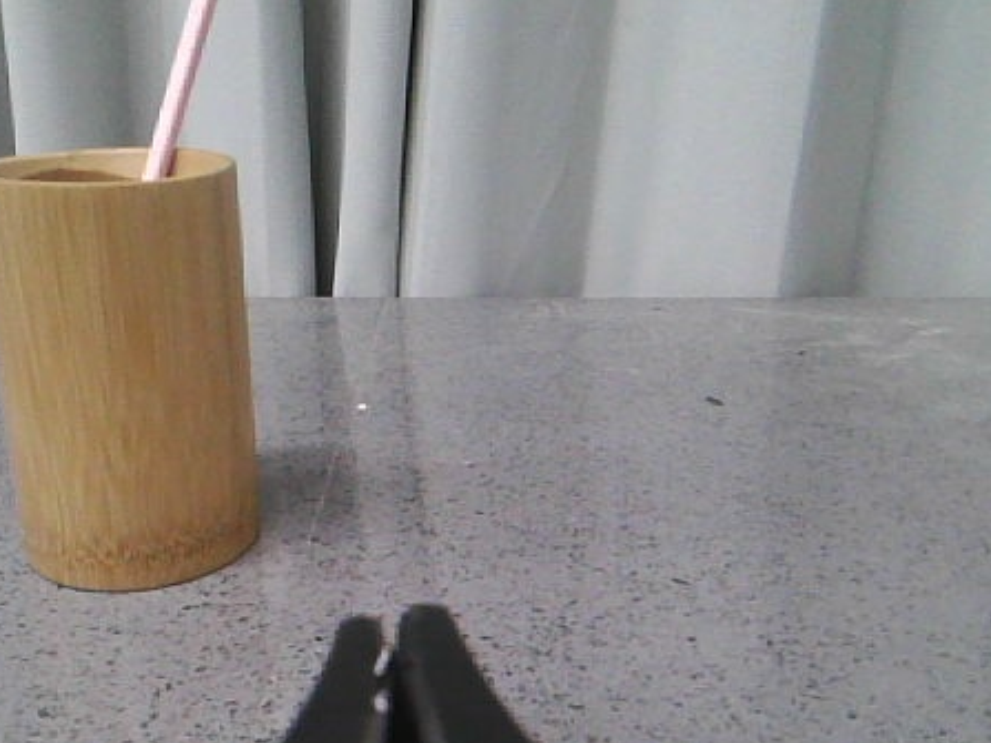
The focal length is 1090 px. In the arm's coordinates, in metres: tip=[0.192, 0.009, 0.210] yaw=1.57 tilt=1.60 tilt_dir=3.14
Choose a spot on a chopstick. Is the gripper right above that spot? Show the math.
Chopstick: at (198, 34)
Spot straight below the gripper: below the picture
Error right in the picture: about -0.065 m
Error up in the picture: about 0.292 m
Picture right, in the arm's axes = (cos(yaw), sin(yaw)) = (cos(1.57), sin(1.57)) = (0.001, 1.000)
Picture up, in the arm's axes = (-sin(yaw), cos(yaw)) = (-1.000, 0.001)
Move = error right * picture right + error up * picture up = -0.065 * (0.001, 1.000) + 0.292 * (-1.000, 0.001) = (-0.292, -0.065) m
Target = tip + move = (0.192, 0.009) + (-0.292, -0.065) = (-0.100, -0.056) m
Distance to move = sqrt((-0.292)^2 + (-0.065)^2) = 0.299 m
Lined up (within 0.02 m)? 0.299 >= 0.02, so no
